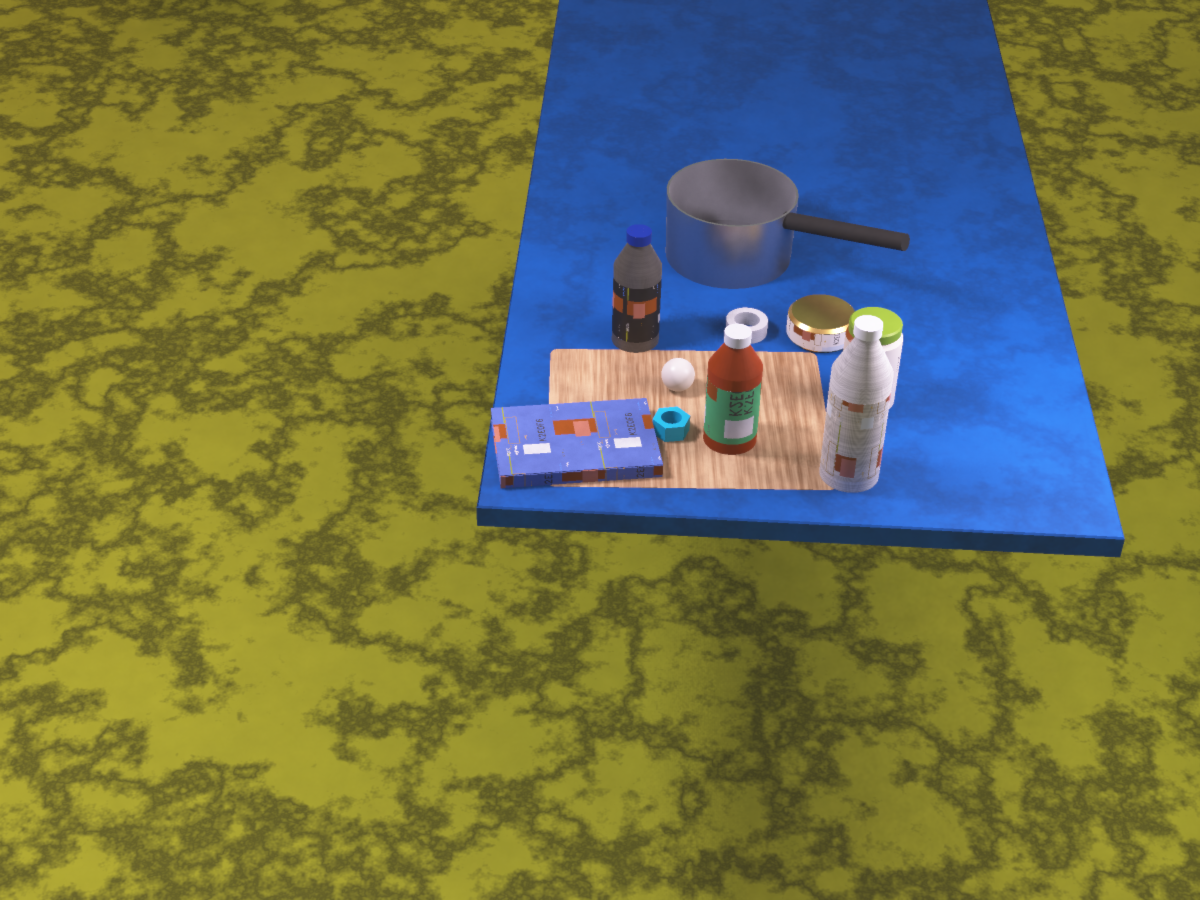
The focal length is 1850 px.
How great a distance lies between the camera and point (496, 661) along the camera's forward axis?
2870 millimetres

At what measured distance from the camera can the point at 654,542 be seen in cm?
309.5

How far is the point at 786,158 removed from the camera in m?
2.647

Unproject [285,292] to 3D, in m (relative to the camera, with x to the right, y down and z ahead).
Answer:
(-0.621, -0.311, 3.657)

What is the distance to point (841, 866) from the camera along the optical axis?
8.435 ft

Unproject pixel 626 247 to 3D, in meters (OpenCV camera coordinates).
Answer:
(0.031, -0.241, 2.202)

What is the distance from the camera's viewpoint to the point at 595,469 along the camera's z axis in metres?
2.062

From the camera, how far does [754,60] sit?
288.5 centimetres

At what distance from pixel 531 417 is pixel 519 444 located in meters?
0.052

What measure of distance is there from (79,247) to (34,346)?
0.348 metres

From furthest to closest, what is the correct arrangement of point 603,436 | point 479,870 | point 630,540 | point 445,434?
point 445,434 → point 630,540 → point 479,870 → point 603,436

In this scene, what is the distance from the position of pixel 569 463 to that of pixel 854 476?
1.038 ft

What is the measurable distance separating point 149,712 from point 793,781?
37.90 inches

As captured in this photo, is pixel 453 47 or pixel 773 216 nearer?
pixel 773 216

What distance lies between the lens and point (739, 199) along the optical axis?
2.484 meters

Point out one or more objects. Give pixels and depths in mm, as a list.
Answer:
- bottle (733,394): 2060 mm

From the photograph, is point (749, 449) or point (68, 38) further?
point (68, 38)

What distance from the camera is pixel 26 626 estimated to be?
2.911 m
